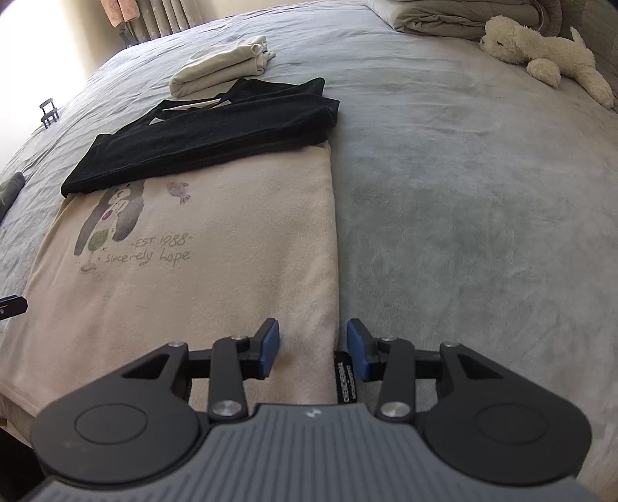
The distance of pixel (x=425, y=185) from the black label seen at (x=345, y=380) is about 16.7 centimetres.
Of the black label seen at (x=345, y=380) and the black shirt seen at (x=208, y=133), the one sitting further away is the black shirt.
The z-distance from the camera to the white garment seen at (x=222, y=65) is 40.2 centimetres.
